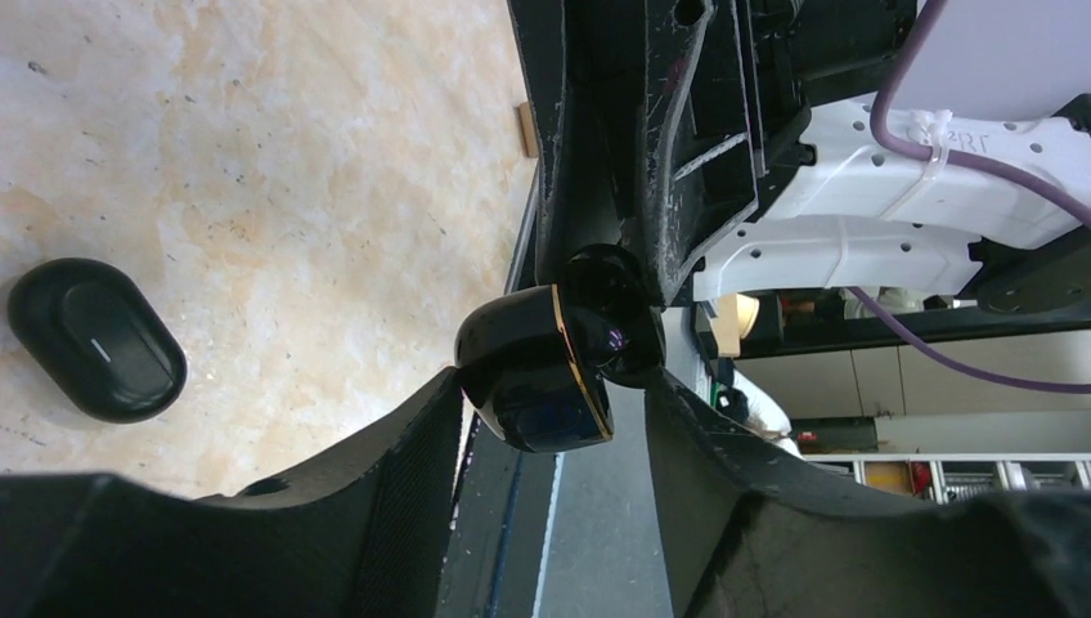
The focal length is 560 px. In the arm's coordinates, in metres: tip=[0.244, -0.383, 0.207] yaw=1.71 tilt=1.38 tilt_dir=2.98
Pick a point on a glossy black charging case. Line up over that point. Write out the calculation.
Glossy black charging case: pixel (93, 334)
Where the gripper would land: (554, 381)
Gap right in the image ≈ -0.053 m
Gap up in the image ≈ 0.027 m
Image right, in the arm's axes = (cos(yaw), sin(yaw)) = (cos(1.71), sin(1.71)) = (-0.139, 0.990)
Image up, in the arm's axes = (-sin(yaw), cos(yaw)) = (-0.990, -0.139)
Move = gap right × image right + gap up × image up = -0.053 × (-0.139, 0.990) + 0.027 × (-0.990, -0.139) = (-0.019, -0.056) m
Goal = tip + move = (0.244, -0.383) + (-0.019, -0.056) = (0.225, -0.439) m
Distance to move = √((-0.019)² + (-0.056)²) = 0.059 m
Lined up before the move (within 0.02 m)? 0.059 ≥ 0.02, so no
